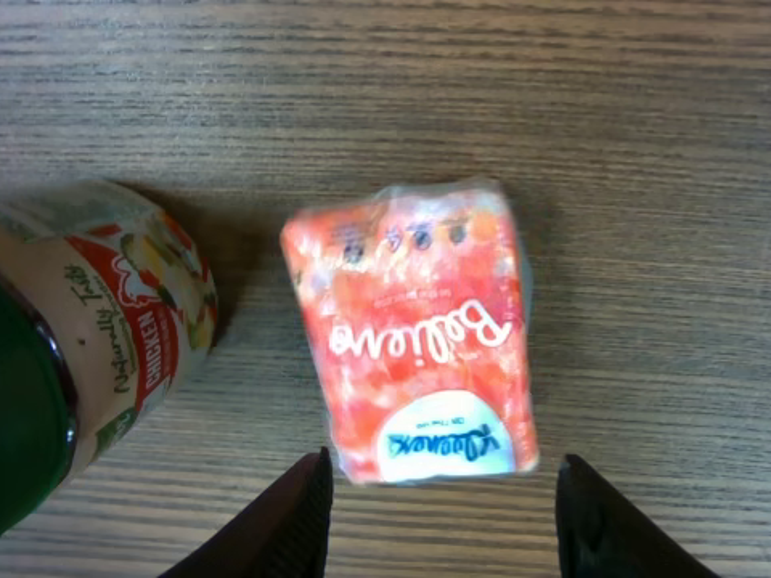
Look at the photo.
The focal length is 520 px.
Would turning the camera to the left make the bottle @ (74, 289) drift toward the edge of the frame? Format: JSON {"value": "no"}
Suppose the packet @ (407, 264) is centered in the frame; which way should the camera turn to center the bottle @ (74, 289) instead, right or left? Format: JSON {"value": "left"}
